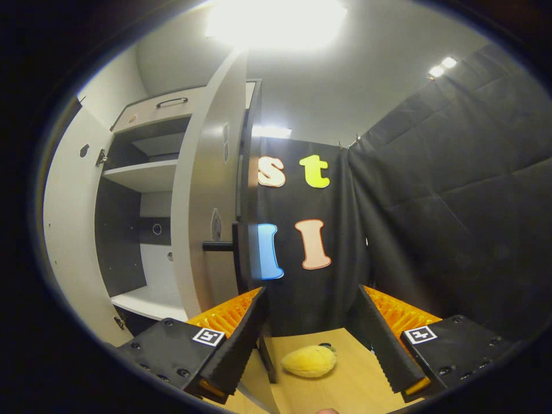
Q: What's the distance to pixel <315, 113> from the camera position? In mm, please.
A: The camera is 1576 millimetres from pixel <315, 113>.
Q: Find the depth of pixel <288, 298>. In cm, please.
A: Its depth is about 83.9 centimetres.
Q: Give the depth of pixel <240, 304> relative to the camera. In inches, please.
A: The depth is 4.7 inches.
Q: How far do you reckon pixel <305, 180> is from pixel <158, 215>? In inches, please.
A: I get 32.1 inches.
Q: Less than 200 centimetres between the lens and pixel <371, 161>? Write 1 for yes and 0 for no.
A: 1
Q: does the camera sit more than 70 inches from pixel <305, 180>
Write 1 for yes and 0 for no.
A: 0
